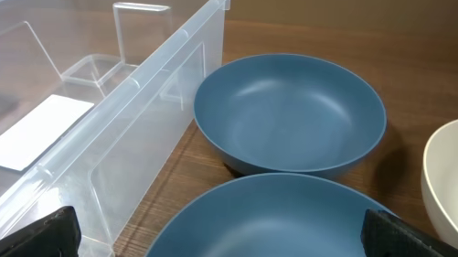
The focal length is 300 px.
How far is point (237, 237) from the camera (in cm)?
24.1
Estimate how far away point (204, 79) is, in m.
0.345
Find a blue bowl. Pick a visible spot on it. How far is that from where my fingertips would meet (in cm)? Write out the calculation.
Where the fingertips would meet: at (228, 222), depth ≈ 9.5 cm
Blue bowl: at (291, 113), depth ≈ 37.7 cm
Ahead = object depth − fingertip depth = 37.7 − 9.5 = 28.2 cm
Right of the fingertips ≈ 7.9 cm
Down from the fingertips ≈ -3.4 cm
Total distance = √(ahead² + right² + down²) = √(28.2² + 7.9² + (-3.4)²) = 29.5 cm
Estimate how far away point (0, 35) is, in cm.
35.7
